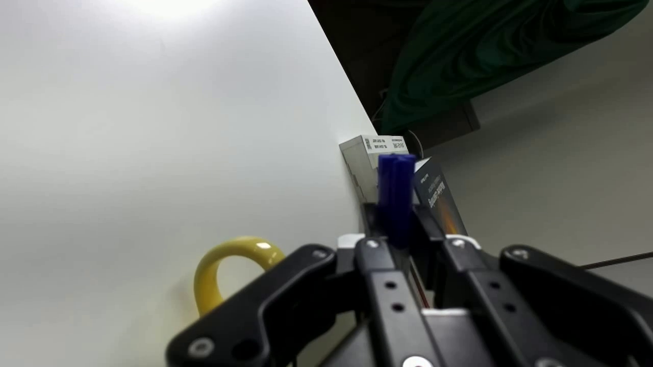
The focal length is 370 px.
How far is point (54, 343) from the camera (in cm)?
15.6
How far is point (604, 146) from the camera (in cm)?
213.3
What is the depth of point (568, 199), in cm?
206.6
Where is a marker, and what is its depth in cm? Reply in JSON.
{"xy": [395, 188], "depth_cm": 14.8}
